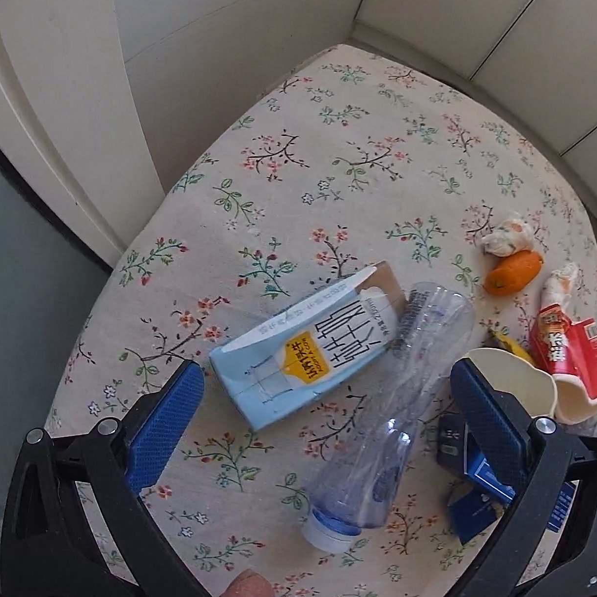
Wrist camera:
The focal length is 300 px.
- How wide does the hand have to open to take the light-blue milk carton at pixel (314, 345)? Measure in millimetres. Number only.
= 47
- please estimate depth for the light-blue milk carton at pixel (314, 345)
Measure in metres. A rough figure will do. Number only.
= 0.15
